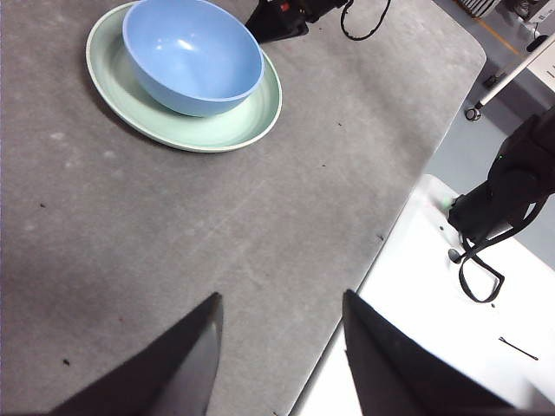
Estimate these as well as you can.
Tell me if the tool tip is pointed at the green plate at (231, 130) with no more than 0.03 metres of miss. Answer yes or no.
no

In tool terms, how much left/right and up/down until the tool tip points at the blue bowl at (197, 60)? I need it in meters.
Along its own axes, the gripper should go toward the blue bowl at (197, 60) by 0.098 metres left and 0.072 metres up.

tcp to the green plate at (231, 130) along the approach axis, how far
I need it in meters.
Depth-wise, along the approach, the green plate at (231, 130) lies in front of the fingers by 0.322 metres.

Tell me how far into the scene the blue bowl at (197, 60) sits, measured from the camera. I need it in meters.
From the lens, the blue bowl at (197, 60) is about 0.442 metres away.

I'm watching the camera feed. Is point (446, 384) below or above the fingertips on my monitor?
Point (446, 384) appears below the fingertips in the picture.

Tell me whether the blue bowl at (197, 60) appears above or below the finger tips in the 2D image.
The blue bowl at (197, 60) appears above the finger tips in the 2D image.

